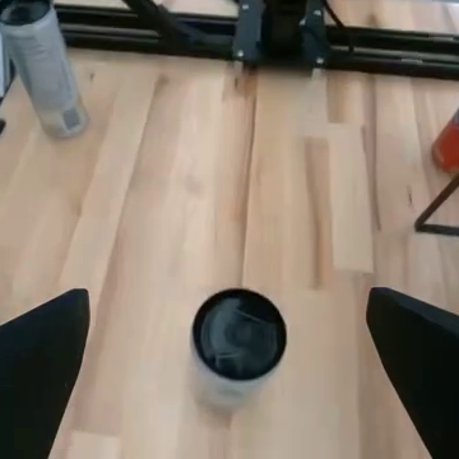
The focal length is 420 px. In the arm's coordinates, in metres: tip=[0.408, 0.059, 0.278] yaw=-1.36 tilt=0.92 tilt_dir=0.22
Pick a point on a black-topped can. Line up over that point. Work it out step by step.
Black-topped can: pixel (239, 325)
Where the gripper would land: (210, 434)
Error right in the image ≈ 0.014 m
Error up in the image ≈ 0.041 m
Image right, in the arm's axes = (cos(yaw), sin(yaw)) = (cos(-1.36), sin(-1.36)) = (0.209, -0.978)
Image up, in the arm's axes = (-sin(yaw), cos(yaw)) = (0.978, 0.209)
Move = error right × image right + error up × image up = 0.014 × (0.209, -0.978) + 0.041 × (0.978, 0.209) = (0.043, -0.005) m
Target = tip + move = (0.408, 0.059) + (0.043, -0.005) = (0.451, 0.054) m
Distance to move = √(0.043² + (-0.005)²) = 0.043 m
Already lined up (within 0.02 m)? 0.043 ≥ 0.02, so no
